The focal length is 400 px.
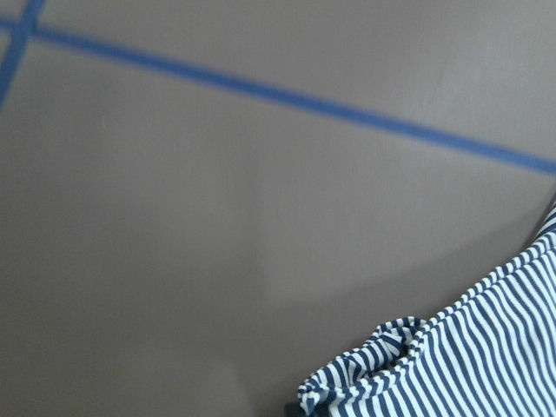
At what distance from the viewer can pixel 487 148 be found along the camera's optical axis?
0.947ft

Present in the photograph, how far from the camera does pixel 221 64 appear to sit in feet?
0.886

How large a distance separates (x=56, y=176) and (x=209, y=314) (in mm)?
126

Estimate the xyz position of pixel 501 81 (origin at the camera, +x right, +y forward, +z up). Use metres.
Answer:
(0.165, 0.298, 0.096)

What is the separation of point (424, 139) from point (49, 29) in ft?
0.857

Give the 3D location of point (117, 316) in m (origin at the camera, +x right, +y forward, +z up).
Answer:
(-0.094, 0.236, -0.062)

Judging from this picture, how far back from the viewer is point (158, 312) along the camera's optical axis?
0.239 metres

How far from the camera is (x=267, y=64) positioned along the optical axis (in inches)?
10.82

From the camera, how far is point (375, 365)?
9.70 inches

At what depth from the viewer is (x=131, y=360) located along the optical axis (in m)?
0.232

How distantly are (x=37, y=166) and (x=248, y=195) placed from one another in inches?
5.09

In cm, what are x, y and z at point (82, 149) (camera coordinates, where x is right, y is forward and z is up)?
(-12.1, 25.0, 3.8)

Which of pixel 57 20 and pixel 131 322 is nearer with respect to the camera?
pixel 131 322

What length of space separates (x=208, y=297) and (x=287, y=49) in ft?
0.572

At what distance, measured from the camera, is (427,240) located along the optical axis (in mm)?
272

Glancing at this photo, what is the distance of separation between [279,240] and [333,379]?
0.293ft

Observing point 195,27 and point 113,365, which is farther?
point 195,27

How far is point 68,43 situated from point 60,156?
0.250 ft

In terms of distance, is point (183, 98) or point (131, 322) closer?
point (131, 322)

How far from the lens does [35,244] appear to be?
0.237 meters

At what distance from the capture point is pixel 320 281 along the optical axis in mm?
255
